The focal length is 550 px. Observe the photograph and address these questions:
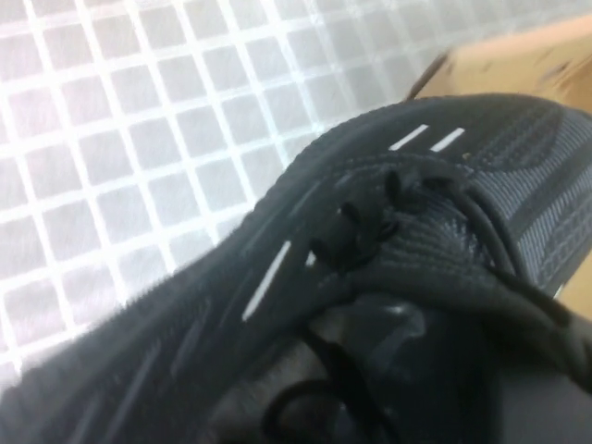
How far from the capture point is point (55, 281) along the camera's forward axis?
0.407 m

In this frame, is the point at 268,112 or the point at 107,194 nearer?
the point at 107,194

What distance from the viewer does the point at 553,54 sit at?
44.4 cm

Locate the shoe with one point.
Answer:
(370, 213)

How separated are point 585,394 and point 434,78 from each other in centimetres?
34.1

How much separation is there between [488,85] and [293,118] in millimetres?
163

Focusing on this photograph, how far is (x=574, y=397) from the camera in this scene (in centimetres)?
8.4

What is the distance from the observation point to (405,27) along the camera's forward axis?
54.1 centimetres

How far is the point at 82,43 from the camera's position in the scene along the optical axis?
18.22 inches

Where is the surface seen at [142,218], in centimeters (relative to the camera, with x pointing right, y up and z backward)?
(-11.3, 0.8, -43.4)

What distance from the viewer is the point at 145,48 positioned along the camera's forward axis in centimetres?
47.4

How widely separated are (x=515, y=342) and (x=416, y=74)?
47.1 cm

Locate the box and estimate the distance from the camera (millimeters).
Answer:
[518, 55], 413 millimeters

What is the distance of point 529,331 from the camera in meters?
0.099

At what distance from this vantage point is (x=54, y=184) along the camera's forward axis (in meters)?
0.426

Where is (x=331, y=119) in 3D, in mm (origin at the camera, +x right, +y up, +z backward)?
(38, 97, -495)

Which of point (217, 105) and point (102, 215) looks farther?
point (217, 105)

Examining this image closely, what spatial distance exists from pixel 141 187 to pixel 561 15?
0.474 meters

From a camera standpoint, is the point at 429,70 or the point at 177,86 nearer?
the point at 429,70
